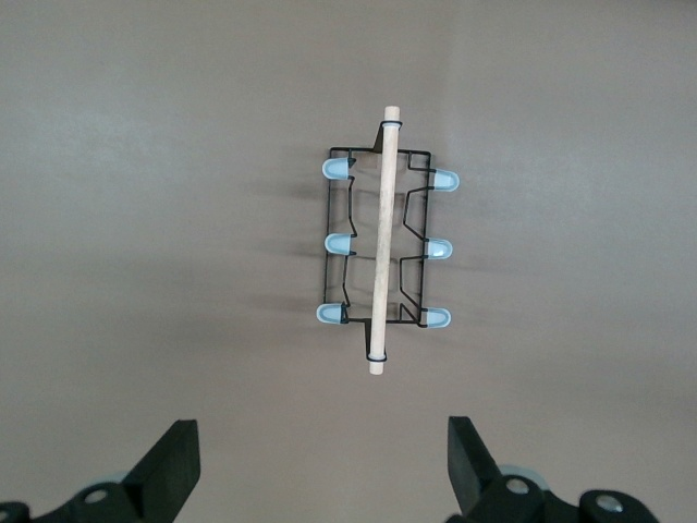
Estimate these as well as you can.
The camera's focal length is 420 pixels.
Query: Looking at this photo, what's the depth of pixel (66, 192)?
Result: 55.9 centimetres
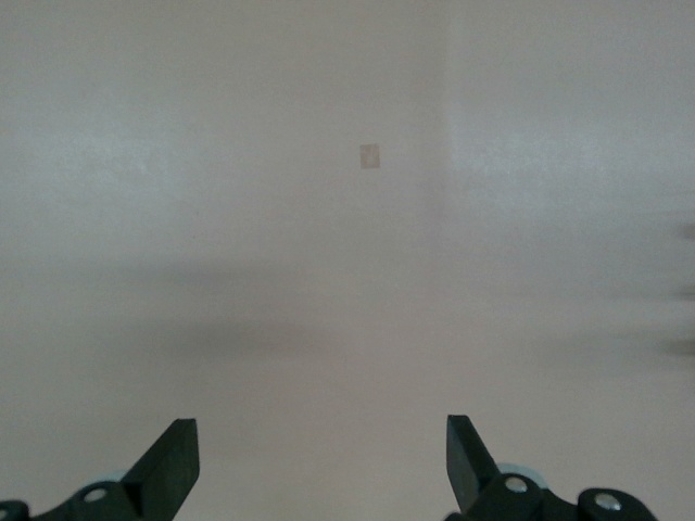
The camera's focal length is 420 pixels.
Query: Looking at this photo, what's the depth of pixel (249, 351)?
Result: 56.7 centimetres
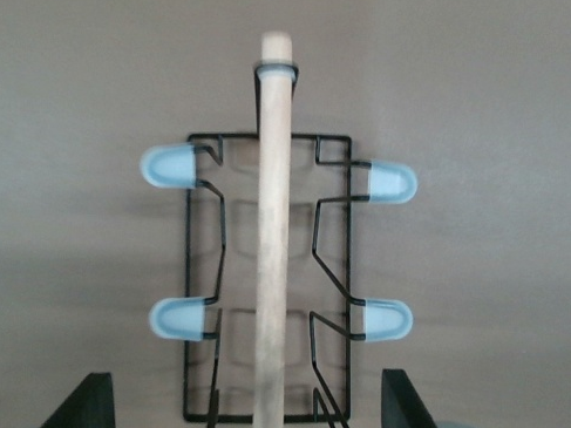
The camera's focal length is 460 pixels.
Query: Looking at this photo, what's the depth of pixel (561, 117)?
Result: 38.3 centimetres
